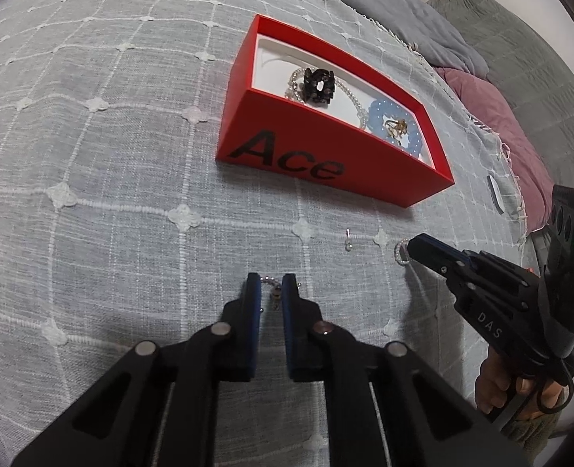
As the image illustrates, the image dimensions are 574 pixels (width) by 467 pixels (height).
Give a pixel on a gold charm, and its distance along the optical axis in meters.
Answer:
[274,288], 0.131 meters

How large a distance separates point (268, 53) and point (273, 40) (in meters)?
0.012

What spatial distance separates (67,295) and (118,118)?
10.7 cm

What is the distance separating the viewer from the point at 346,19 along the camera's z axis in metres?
0.353

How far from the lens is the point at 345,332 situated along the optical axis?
7.8cm

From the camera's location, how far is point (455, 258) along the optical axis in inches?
5.72

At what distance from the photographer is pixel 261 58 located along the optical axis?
0.416 ft

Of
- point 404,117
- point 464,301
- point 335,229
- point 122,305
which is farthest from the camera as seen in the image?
point 404,117

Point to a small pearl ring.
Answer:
(400, 251)

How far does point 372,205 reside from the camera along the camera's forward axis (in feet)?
0.613

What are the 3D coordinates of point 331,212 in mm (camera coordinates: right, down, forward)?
(31, -14, 165)

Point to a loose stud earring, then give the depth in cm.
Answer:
[347, 241], 16.4 cm

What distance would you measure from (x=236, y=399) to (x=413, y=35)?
0.969 metres

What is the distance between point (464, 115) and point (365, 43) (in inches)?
14.55

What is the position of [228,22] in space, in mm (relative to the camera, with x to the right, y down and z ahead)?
(-58, -225, 182)

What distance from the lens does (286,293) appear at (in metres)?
0.106

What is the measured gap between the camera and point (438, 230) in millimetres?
228

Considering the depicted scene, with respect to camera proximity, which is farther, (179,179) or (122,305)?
(179,179)

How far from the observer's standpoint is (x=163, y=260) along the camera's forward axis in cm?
10.7

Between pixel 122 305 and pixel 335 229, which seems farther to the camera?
pixel 335 229
